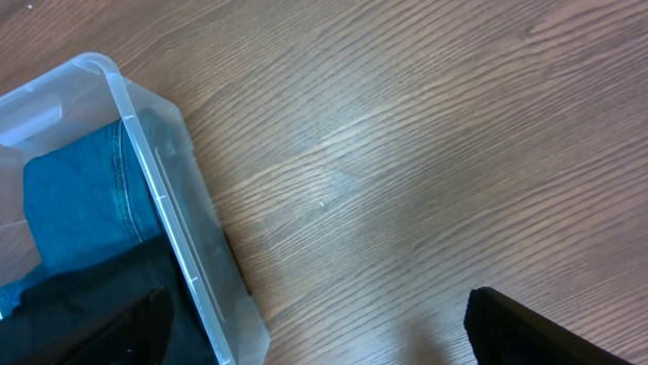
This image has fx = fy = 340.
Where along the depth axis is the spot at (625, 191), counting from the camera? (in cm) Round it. 38
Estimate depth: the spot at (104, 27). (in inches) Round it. 18
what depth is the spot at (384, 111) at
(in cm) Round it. 41
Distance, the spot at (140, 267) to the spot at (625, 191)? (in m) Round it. 0.53
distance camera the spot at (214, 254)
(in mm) 376
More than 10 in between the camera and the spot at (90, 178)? yes
